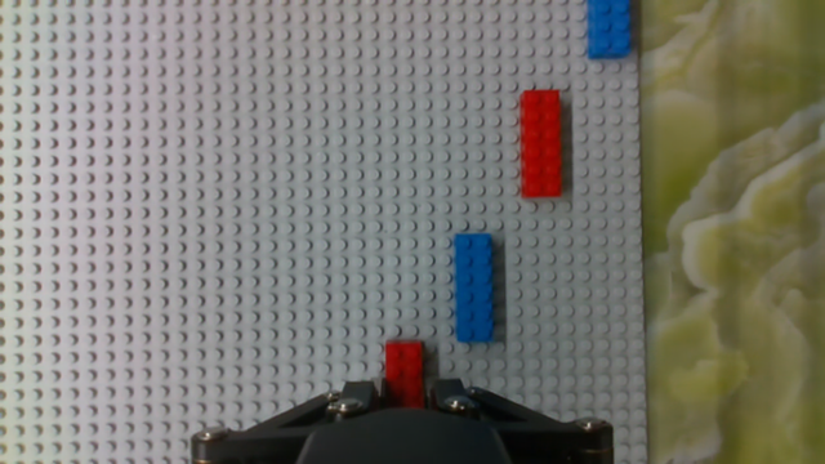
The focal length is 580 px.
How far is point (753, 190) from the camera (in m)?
0.273
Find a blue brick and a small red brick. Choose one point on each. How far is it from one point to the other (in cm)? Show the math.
Blue brick: pixel (476, 286), depth: about 25.5 cm
Small red brick: pixel (402, 367), depth: about 25.4 cm
Offset across the image: about 4.8 cm
Depth offset = 25.5 - 25.4 = 0.1 cm
Straight-line distance = sqrt(offset across the image^2 + depth offset^2) = sqrt(4.8^2 + 0.1^2) = 4.8 cm
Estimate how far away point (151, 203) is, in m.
0.259
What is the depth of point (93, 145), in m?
0.259
